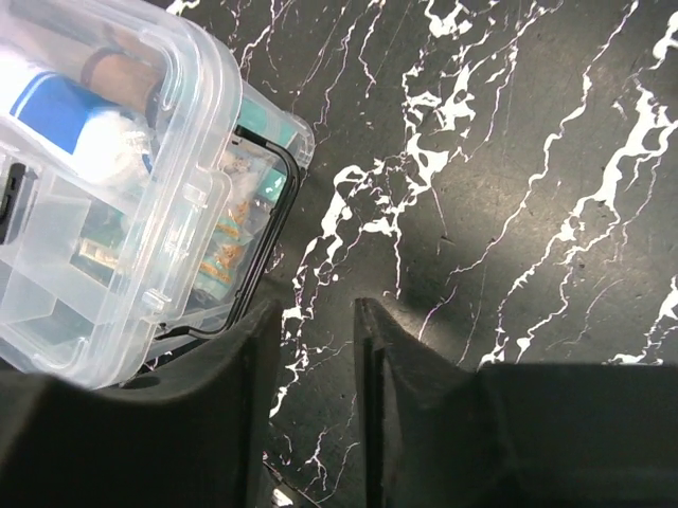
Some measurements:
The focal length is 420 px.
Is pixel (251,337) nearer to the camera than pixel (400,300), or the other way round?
Pixel (251,337) is nearer.

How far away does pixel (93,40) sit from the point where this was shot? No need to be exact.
I'd estimate 171 mm.

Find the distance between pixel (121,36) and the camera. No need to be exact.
That's 165 mm.

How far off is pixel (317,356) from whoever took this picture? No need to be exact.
Pixel (317,356) sits about 286 mm away.

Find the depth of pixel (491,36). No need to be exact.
The depth is 246 mm.

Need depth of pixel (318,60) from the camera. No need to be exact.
I'd say 277 mm.

